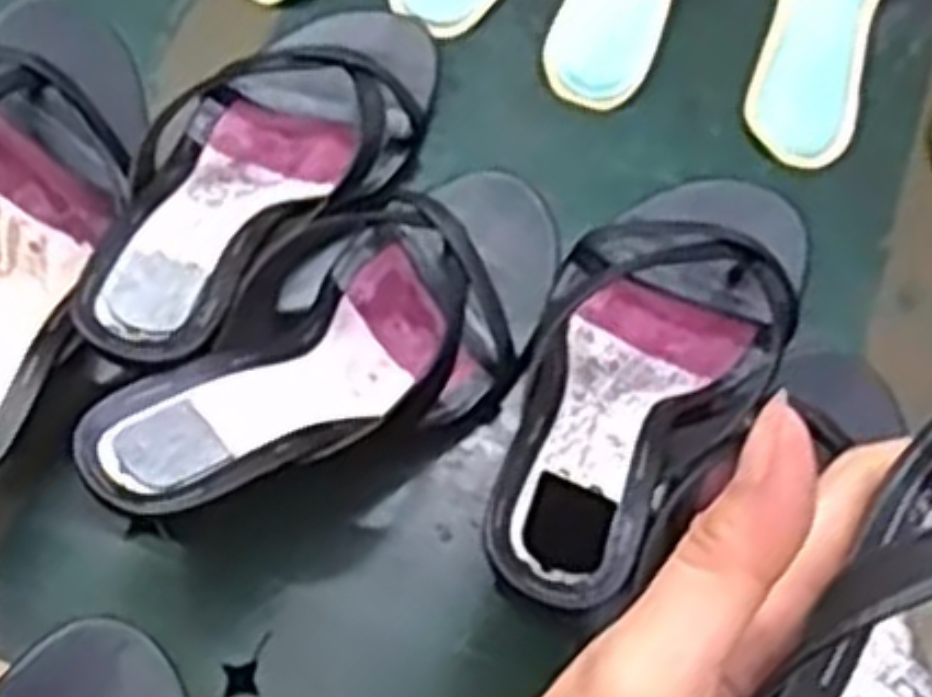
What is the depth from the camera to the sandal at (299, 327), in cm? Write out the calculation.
Edges: (79, 423), (557, 269)
Real size across the line of sight ≈ 19.6 cm
Size in the image = √((557 − 79)² + (423 − 269)²) = 502 px
Focal length ≈ 1470 px
Distance = focal length × real size ÷ size in the image = 1470 × 19.6 ÷ 502 = 57.4 cm
